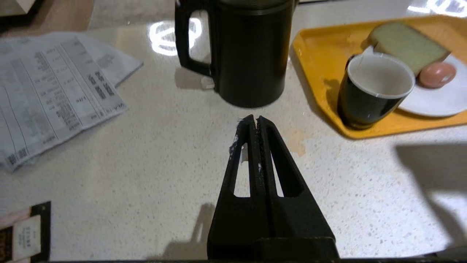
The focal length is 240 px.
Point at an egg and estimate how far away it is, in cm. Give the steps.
Pixel: (436, 75)
Endpoints: (430, 64), (443, 85)
Apparent span = √((443 − 430)² + (85 − 64)²) = 25 px
Actual span ≈ 4.4 cm
Depth = focal length × actual span ÷ apparent span = 240 × 4.4 ÷ 25 = 42.2 cm
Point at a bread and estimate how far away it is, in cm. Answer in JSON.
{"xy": [396, 40], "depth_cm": 47.4}
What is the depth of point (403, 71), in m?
0.343
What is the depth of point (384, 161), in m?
0.365
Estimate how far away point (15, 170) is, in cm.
37.1
